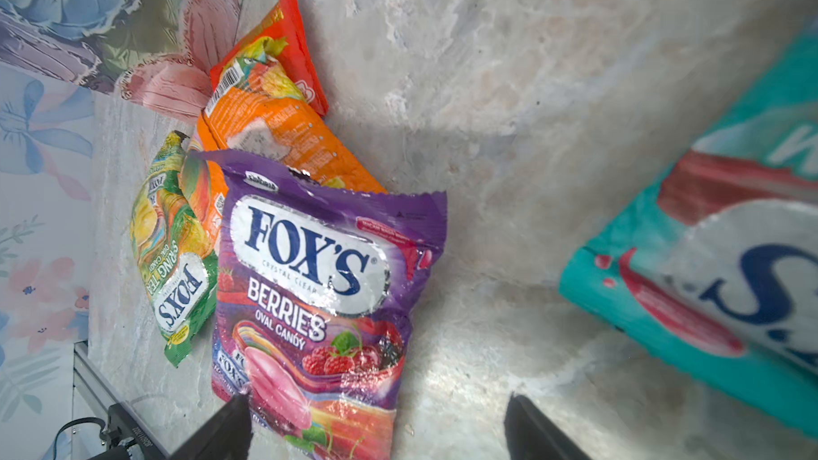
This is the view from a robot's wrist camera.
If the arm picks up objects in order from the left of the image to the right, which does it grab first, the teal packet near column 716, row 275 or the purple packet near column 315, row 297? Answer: the purple packet
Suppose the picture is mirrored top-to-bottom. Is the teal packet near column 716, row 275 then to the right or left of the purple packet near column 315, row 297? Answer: right
